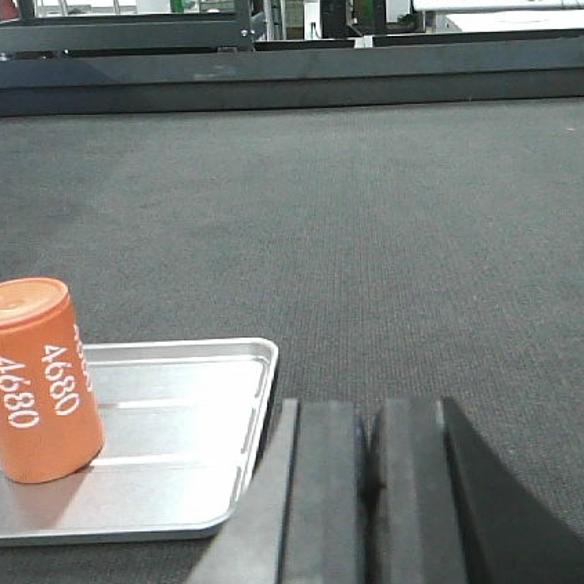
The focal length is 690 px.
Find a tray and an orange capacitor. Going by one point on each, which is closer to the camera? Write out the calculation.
Tray: pixel (184, 406), depth ≈ 35.5 cm
Orange capacitor: pixel (15, 327), depth ≈ 28.2 cm
Depths: 28.2 < 35.5
Closer: orange capacitor
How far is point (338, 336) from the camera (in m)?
0.41
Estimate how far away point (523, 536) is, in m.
0.08
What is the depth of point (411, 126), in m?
0.86
